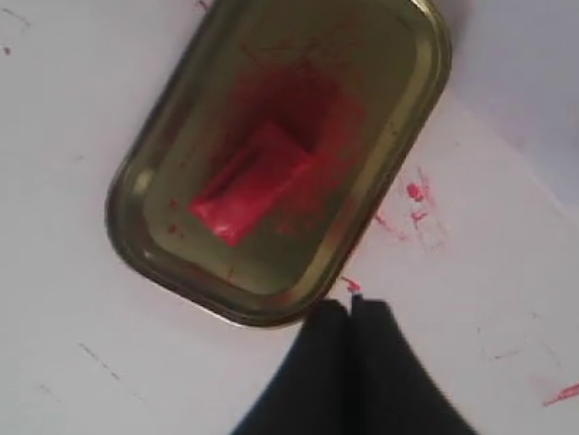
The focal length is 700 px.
| farther of point <253, 377> and point <285, 391> | Point <253, 377> |
| point <182, 178> depth (from camera) | 25.4 cm |
| point <285, 103> distance from viewpoint | 25.3 cm |
| point <463, 152> range from camera | 25.9 cm |
| real distance point <463, 152> to point <531, 405> | 10.1 cm |
| point <531, 405> range from camera | 27.2 cm |
| lens-to-point <5, 0> distance | 24.7 cm |
